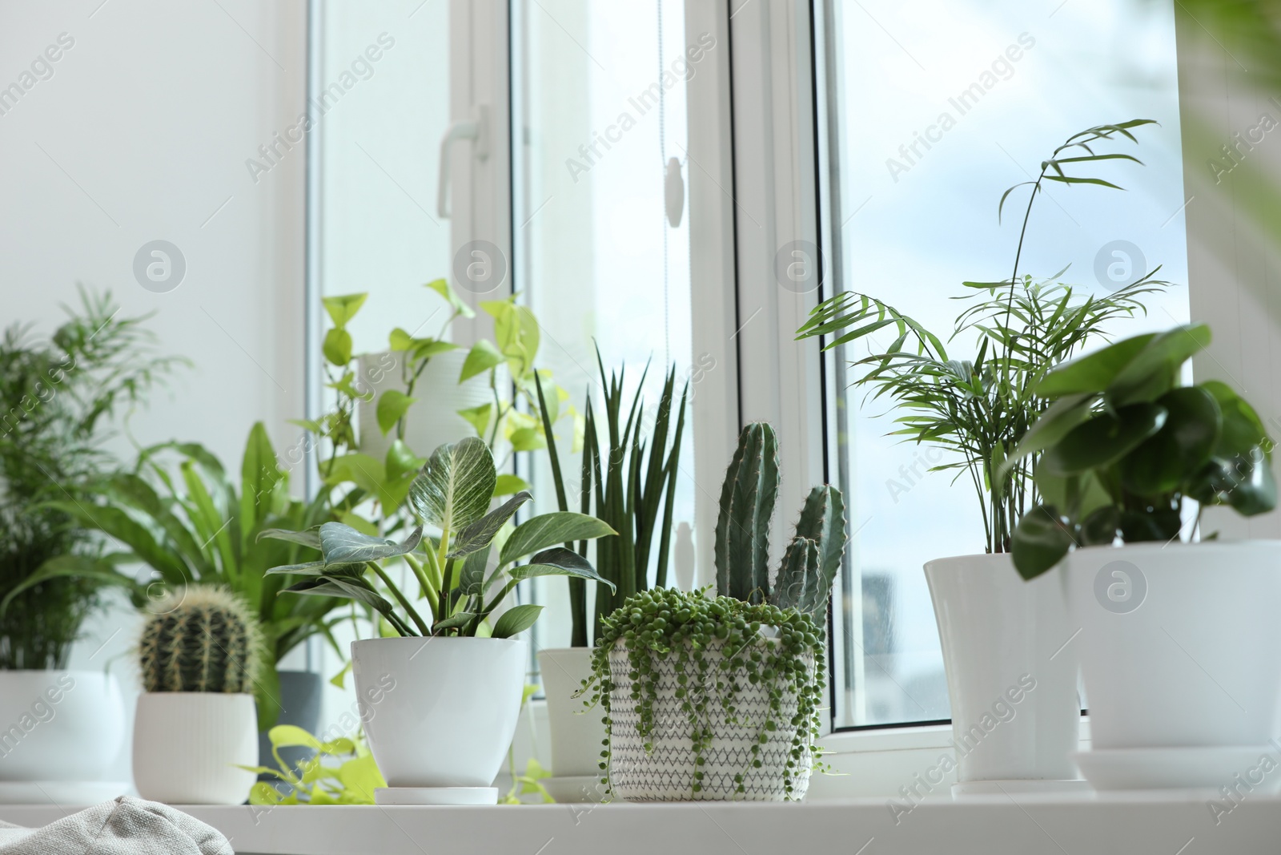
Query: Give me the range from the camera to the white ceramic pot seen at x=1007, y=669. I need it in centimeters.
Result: 124.0 centimeters.
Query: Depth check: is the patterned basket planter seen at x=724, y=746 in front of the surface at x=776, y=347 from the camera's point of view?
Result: Yes.
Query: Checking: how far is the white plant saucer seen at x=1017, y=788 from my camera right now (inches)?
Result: 47.9 inches.
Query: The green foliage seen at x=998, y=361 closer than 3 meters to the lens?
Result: Yes.
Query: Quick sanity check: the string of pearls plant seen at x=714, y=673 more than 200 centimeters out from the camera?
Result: No.
